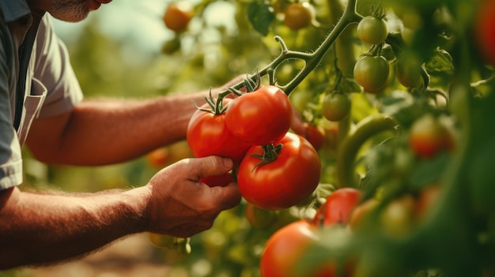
distance between the red tomato seen at <280, 174> and the tomato cluster seen at <258, 147> (centimeters): 5.9
width of the red tomato seen at <280, 174> in scene (centimeters): 10.0
width of the green tomato seen at <372, 72> in scene (centimeters): 4.6
width (the tomato cluster seen at <258, 147>) (centimeters): 16.1
